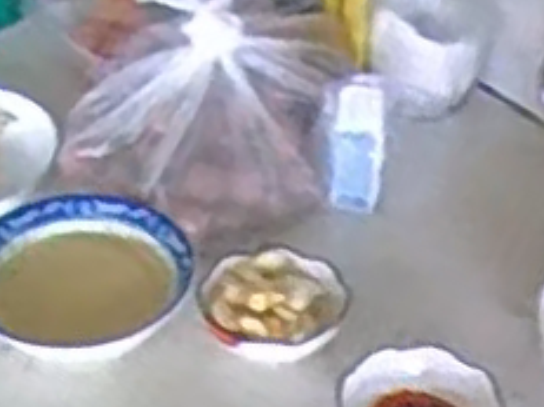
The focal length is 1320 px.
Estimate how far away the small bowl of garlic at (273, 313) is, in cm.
86.5
